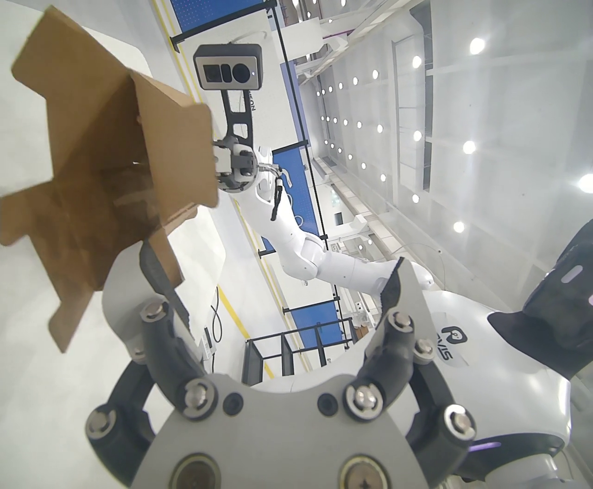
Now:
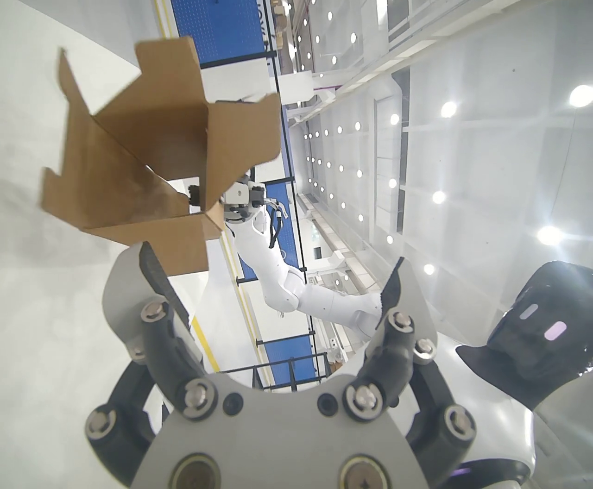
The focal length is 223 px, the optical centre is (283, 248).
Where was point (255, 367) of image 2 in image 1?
[282, 334]
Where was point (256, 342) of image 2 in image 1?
[283, 310]
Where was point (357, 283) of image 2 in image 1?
[381, 247]
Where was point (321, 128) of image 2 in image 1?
[335, 82]
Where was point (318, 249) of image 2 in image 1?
[338, 214]
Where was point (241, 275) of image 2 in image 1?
[262, 247]
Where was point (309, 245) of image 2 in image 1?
[329, 211]
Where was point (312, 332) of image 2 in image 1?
[337, 298]
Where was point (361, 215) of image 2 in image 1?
[383, 174]
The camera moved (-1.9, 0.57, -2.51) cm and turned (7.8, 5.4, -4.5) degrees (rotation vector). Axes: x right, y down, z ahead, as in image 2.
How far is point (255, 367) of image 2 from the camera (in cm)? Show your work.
Match in image 1: (282, 334)
Lens distortion: small
Corrected for the turn = (282, 334) rotated by (-7.8, -5.4, 4.5) degrees = (252, 371)
Disparity in y = 371 - 367 = 4 px, too small to triangulate
Depth ≈ 206.4 cm
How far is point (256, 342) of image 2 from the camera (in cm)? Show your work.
Match in image 1: (283, 310)
Lens distortion: small
Corrected for the turn = (283, 310) rotated by (-7.8, -5.4, 4.5) degrees = (255, 344)
Disparity in y = 344 - 342 = 2 px, too small to triangulate
Depth ≈ 386.0 cm
